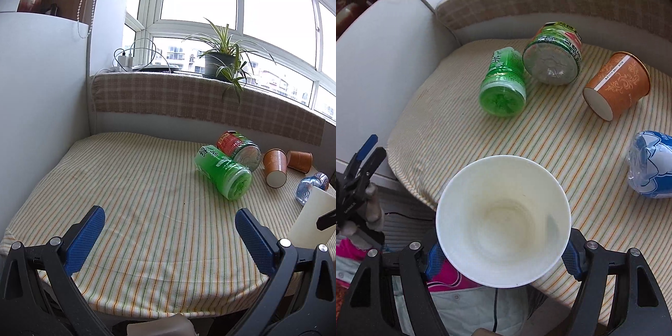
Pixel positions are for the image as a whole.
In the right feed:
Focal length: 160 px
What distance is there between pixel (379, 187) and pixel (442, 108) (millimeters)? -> 485 mm
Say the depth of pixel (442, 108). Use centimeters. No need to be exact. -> 31 cm
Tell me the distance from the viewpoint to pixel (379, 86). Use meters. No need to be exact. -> 0.34 m
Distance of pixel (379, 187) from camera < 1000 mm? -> Yes
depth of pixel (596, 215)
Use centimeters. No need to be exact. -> 15 cm
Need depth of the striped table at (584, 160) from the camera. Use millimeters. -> 170 mm
